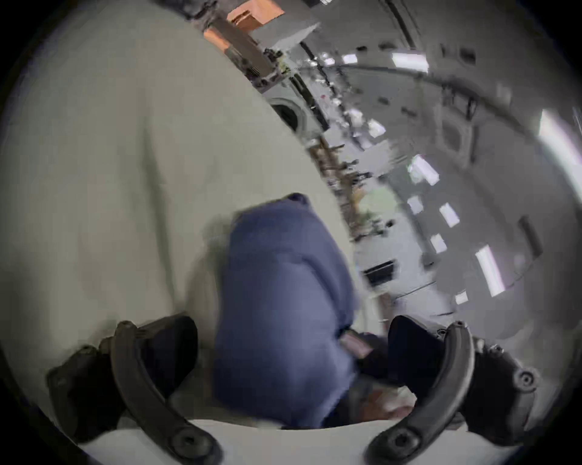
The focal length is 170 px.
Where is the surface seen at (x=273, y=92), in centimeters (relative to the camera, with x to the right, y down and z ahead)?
(-13.4, -105.5, 101.0)

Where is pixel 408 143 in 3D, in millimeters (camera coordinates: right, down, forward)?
(4661, -3573, 5277)

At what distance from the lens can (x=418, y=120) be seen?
4.731 meters

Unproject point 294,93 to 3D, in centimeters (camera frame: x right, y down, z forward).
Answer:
(2.0, -105.3, 102.6)

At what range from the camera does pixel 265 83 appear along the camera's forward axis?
3.368 feet

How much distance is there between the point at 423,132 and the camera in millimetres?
4924

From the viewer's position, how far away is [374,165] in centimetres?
608.1

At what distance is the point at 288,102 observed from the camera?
1083mm

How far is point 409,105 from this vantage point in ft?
15.203

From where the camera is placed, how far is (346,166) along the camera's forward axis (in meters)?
5.204

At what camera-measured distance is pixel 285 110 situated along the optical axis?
115.7cm

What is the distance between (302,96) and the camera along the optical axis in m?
1.049
